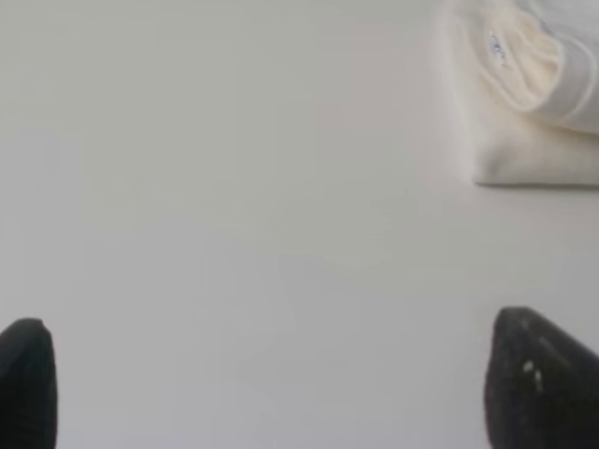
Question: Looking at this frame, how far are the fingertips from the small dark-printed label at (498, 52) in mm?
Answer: 422 millimetres

